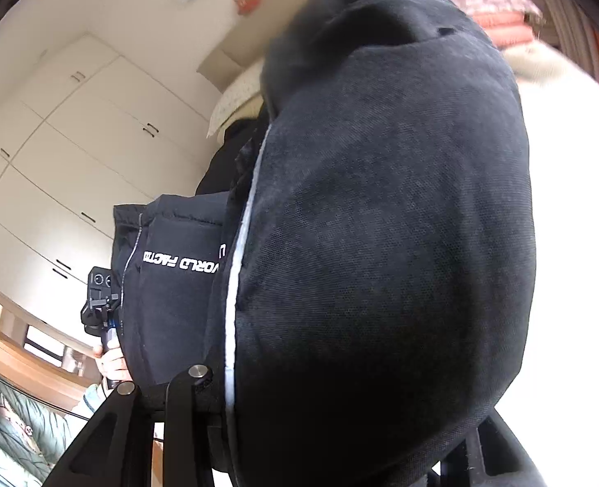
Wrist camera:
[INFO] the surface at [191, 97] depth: 6 feet
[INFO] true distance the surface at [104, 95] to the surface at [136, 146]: 2 feet
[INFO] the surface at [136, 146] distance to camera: 5 feet
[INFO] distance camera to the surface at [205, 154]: 7 feet
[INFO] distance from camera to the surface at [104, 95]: 5 feet
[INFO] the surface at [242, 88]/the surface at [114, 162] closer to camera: the surface at [242, 88]
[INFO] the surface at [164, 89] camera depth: 6 feet
